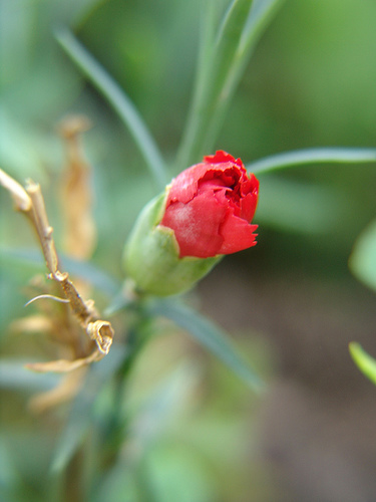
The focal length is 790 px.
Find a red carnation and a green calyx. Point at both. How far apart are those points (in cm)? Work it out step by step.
Red carnation: at (213, 207), depth ≈ 10.0 cm
Green calyx: at (160, 256), depth ≈ 11.1 cm
Offset in the image plane ≈ 0.9 cm
Depth offset = 11.1 - 10.0 = 1.1 cm
Straight-line distance = √(offset in the image plane² + depth offset²) = √(0.9² + 1.1²) = 1.4 cm
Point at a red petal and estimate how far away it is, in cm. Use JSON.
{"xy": [197, 225], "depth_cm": 10.2}
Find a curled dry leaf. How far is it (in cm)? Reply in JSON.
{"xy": [76, 192], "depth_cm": 15.1}
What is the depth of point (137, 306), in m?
0.129
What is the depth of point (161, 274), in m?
0.113
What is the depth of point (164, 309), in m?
0.130
